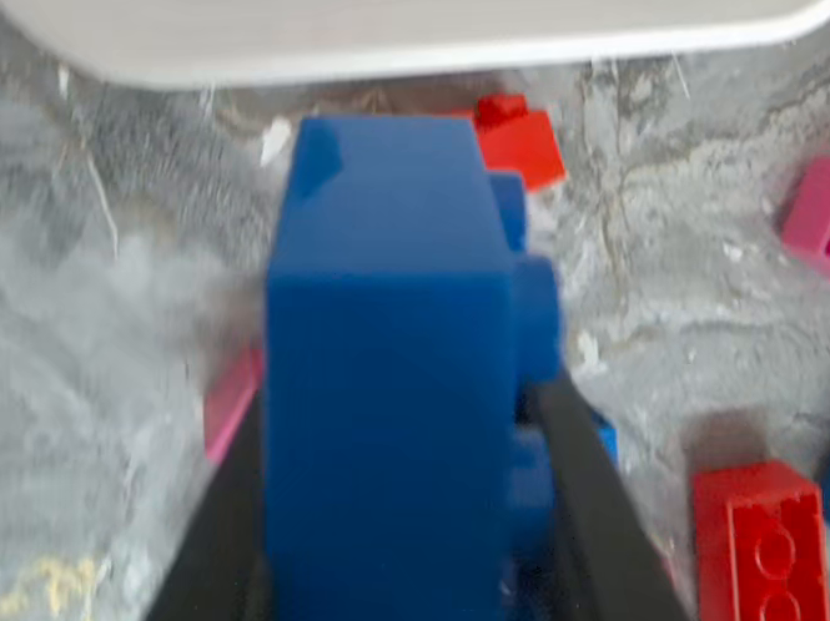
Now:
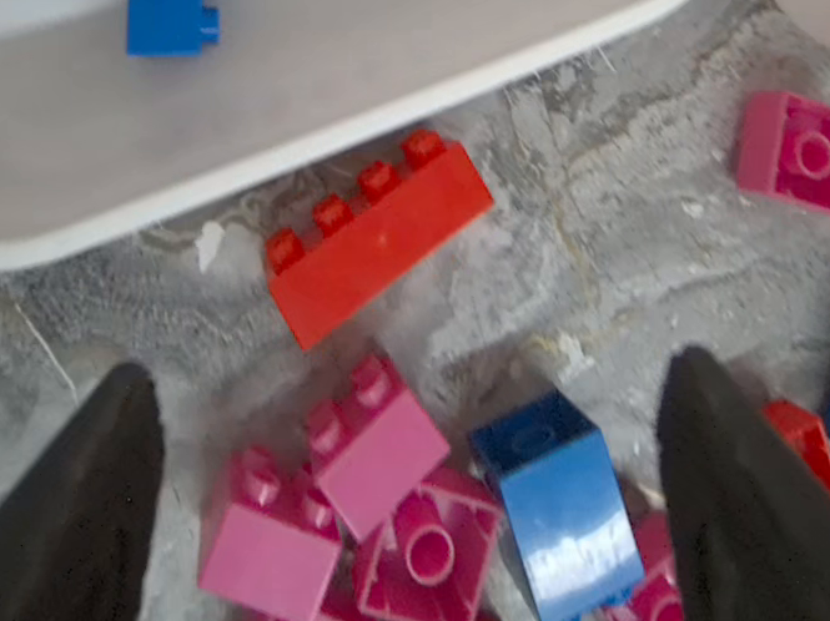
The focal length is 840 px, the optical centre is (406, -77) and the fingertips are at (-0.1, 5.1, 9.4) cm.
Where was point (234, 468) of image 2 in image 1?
[249, 361]
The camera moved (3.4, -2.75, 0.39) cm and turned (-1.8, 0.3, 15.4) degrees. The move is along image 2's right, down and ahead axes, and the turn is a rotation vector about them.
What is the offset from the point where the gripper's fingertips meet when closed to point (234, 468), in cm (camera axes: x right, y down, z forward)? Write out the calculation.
In image 1: (249, 361)
Lens distortion: small
Without the rotation = (249, 361) rotated by (1.8, -0.3, -15.4) degrees = (364, 354)
Disparity in x = 364 - 234 = 130 px
Pixels from centre = 364 - 406 = -42 px
Depth = (focal length · move right - pixels from centre · move ahead) / disparity = (840 · 3.4 - (-42) · 0.39) / 130 = (2856 - (-16.38)) / 130 = 2872.38 / 130 = 22.1 cm
Right of the camera ≈ -4.5 cm
Down from the camera ≈ 13.4 cm
From the fingertips = (right, down, depth) - fingertips = (-4.5, 13.4, 22.1) - (-0.1, 5.1, 9.4) = (-4.4, 8.3, 12.7) cm
Between the fingers? no
